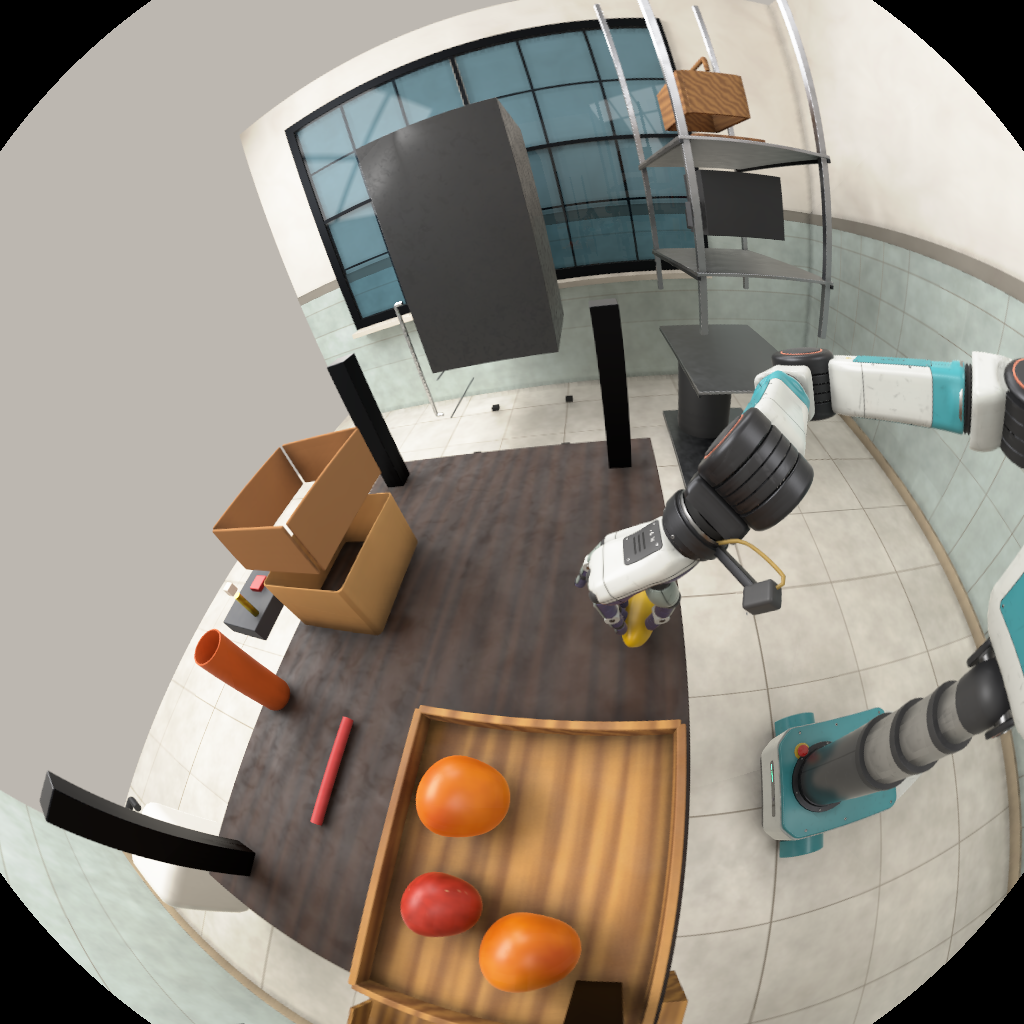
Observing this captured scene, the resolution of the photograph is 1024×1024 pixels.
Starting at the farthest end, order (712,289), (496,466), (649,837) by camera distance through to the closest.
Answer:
(712,289)
(496,466)
(649,837)

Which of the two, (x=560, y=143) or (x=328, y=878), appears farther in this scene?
(x=560, y=143)

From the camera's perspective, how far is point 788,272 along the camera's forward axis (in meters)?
0.864

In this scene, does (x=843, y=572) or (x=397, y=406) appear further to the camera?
(x=397, y=406)

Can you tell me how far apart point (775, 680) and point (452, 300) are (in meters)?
2.024

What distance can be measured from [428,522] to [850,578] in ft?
5.346

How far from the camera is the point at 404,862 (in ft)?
0.870

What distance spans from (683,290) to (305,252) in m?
2.894

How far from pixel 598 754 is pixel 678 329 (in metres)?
1.964

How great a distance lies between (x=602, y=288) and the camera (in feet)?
7.320

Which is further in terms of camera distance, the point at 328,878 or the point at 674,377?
the point at 674,377

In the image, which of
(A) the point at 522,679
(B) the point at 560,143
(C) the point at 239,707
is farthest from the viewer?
(B) the point at 560,143

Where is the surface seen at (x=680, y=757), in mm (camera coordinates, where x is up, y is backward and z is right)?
(-230, -277, 158)

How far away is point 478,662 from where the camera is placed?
467 mm

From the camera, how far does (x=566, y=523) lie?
0.613 m

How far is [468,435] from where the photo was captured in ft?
8.325

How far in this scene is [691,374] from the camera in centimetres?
128.8

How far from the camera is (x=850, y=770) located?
0.390 meters

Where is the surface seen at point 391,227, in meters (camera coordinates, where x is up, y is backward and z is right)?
(1.285, -1.306, -0.544)

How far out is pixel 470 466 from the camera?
79.8cm

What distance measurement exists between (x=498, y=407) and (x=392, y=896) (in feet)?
8.845

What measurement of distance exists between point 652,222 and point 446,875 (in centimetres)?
217.9

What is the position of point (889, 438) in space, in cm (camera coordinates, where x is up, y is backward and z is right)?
(41.0, -132.1, 210.5)
